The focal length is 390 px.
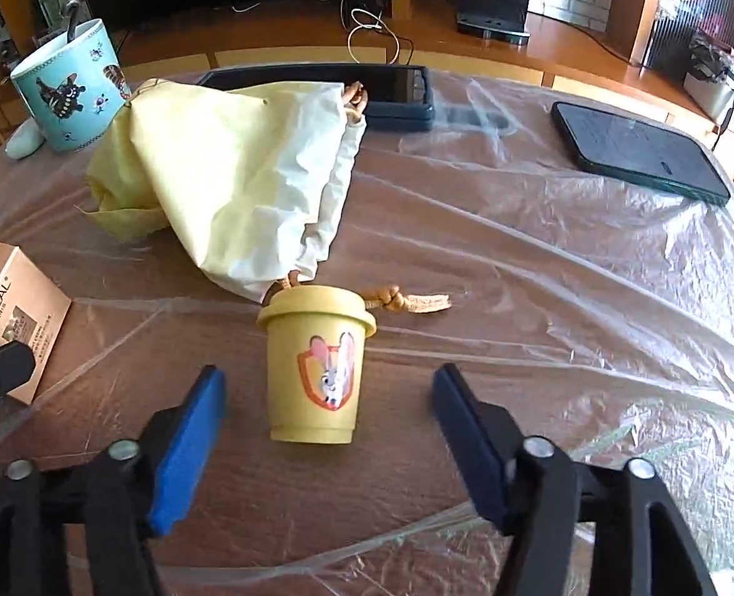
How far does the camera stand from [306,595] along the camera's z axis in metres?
0.091

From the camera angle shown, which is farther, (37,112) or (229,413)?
(37,112)

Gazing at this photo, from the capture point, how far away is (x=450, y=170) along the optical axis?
0.588 ft

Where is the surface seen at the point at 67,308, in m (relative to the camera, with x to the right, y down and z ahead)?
(-0.139, 0.007, 0.140)

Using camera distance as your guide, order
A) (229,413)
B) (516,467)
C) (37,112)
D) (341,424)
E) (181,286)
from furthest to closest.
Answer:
(37,112) → (181,286) → (229,413) → (341,424) → (516,467)

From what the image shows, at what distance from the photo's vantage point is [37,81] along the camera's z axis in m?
0.153

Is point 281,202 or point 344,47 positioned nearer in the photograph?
point 281,202

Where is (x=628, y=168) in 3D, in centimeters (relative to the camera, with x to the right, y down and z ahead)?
(15.6, -7.2, 17.8)

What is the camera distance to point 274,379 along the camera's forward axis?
0.105m

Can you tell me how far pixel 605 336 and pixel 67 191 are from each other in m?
0.305

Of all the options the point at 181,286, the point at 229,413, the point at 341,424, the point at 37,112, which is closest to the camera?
the point at 341,424

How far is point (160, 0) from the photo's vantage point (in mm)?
950

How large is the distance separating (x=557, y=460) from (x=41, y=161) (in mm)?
359

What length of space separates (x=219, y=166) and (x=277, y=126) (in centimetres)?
2.9

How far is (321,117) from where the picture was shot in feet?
0.454

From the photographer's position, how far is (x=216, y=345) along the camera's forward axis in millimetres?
134

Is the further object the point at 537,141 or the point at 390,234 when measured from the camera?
the point at 537,141

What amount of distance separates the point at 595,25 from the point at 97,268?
5.873 feet

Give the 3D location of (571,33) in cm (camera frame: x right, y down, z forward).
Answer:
(78.7, -95.0, 101.8)

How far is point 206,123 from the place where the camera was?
127 mm

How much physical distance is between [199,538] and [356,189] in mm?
157

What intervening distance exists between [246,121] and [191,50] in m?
1.217

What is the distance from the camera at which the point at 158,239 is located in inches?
6.31
